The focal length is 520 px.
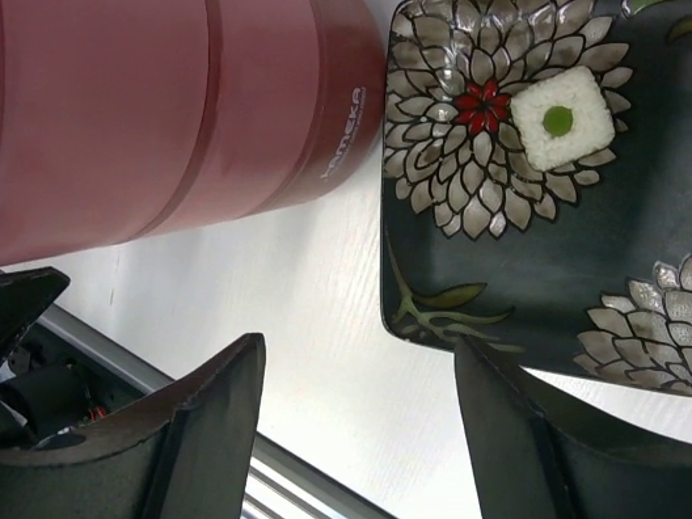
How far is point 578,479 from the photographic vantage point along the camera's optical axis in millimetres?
64

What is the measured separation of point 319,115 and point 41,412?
0.384 metres

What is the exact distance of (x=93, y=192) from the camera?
153mm

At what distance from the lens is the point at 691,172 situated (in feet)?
0.769

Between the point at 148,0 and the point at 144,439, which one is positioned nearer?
the point at 144,439

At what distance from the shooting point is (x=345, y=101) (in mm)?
248

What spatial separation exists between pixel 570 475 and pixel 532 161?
208 mm

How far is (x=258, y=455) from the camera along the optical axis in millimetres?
416

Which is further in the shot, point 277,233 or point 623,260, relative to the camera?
point 277,233

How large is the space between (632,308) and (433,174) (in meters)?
0.128

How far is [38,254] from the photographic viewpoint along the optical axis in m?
0.161

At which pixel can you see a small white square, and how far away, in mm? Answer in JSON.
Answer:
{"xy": [566, 119], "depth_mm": 239}

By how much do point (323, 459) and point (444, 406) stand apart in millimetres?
114

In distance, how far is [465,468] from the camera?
0.331m

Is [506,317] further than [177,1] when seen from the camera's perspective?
Yes

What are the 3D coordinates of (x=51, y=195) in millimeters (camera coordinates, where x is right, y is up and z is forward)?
(-80, 17, 143)

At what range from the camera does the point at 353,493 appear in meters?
0.381

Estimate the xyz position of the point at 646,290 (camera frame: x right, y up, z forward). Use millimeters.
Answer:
(152, -16, 253)
